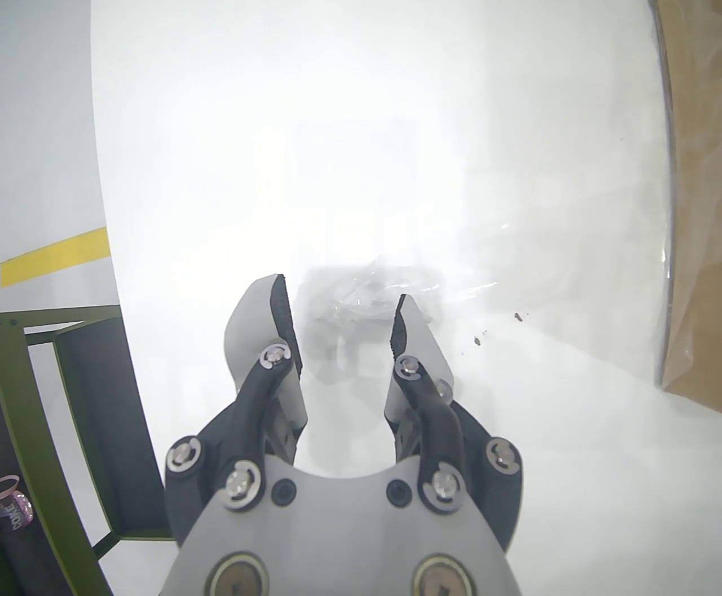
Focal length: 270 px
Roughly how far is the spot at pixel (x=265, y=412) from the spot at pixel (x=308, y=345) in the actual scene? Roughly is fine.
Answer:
71 mm
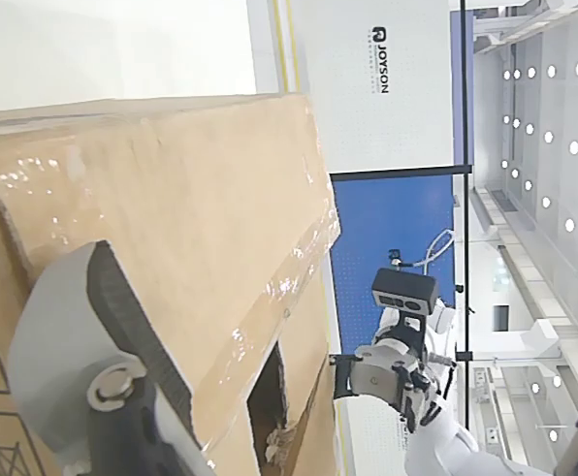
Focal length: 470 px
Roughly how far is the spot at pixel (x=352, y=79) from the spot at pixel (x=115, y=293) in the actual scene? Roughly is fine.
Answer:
3033 mm
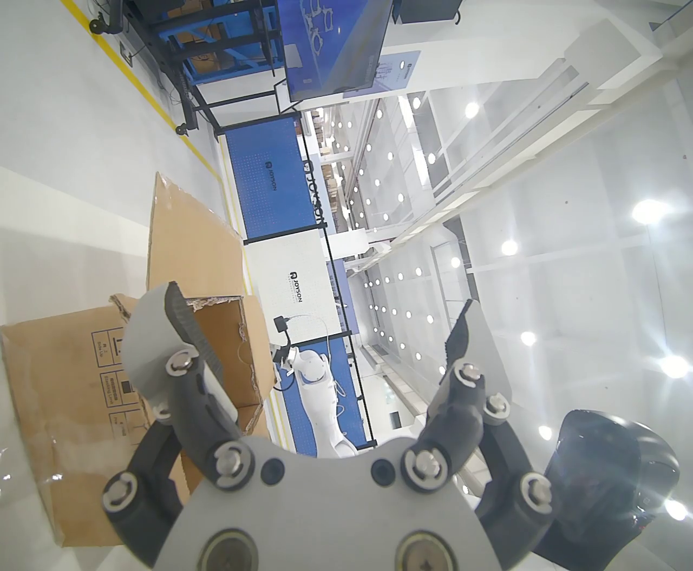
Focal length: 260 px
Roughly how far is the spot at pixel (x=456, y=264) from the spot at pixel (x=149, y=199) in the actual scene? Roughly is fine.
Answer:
5022 mm
